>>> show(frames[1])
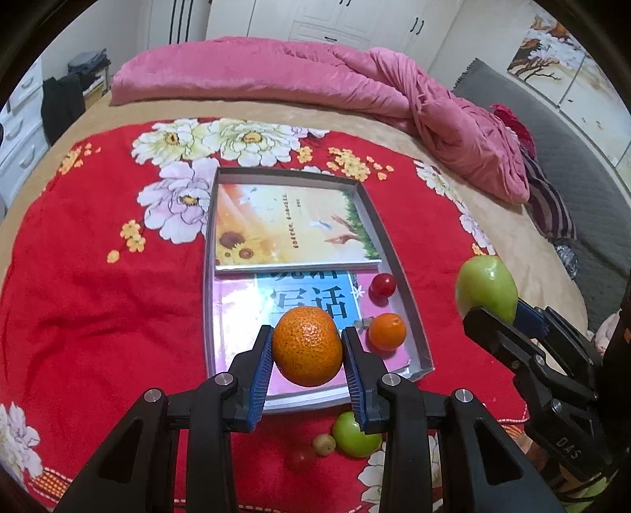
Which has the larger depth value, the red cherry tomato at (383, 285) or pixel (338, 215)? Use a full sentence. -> Given the red cherry tomato at (383, 285) and pixel (338, 215), the farther one from the lens is pixel (338, 215).
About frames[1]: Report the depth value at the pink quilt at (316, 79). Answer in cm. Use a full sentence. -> The camera sees the pink quilt at (316, 79) at a depth of 52.3 cm.
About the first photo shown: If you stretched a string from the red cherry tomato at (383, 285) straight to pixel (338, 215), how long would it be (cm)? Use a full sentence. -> distance from the red cherry tomato at (383, 285) to pixel (338, 215) is roughly 12.4 cm
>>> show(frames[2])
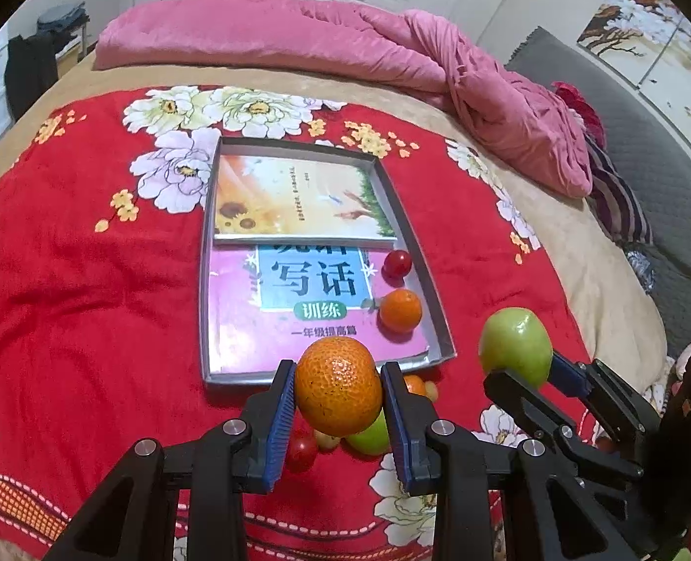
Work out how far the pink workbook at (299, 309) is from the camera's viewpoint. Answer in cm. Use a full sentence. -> The pink workbook at (299, 309) lies at roughly 27.6 cm from the camera.
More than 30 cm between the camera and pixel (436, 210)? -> Yes.
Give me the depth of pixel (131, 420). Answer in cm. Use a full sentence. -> The range from the camera to pixel (131, 420) is 17.1 cm.
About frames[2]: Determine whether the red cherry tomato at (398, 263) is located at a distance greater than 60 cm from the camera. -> No.
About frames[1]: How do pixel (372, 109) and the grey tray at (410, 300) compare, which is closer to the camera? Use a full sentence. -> The nearer to the camera, of pixel (372, 109) and the grey tray at (410, 300), is the grey tray at (410, 300).
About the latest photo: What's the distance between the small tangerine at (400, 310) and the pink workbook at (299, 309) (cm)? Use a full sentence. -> The pink workbook at (299, 309) lies at a distance from the small tangerine at (400, 310) of about 9.3 cm.
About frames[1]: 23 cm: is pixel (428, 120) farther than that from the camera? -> Yes.
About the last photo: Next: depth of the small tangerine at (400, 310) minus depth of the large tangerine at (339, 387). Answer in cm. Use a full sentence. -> The additional distance from the camera to the small tangerine at (400, 310), beyond the large tangerine at (339, 387), is 17.9 cm.
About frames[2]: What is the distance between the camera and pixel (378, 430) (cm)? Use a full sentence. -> From the lens, pixel (378, 430) is about 21.9 cm away.
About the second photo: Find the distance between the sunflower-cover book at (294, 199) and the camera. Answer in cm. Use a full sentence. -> From the look of it, the sunflower-cover book at (294, 199) is 33.9 cm from the camera.
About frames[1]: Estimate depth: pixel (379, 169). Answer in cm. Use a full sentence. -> The depth of pixel (379, 169) is 43.2 cm.
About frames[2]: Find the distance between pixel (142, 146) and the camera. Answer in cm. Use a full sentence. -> Seen from the camera, pixel (142, 146) lies at a depth of 30.3 cm.
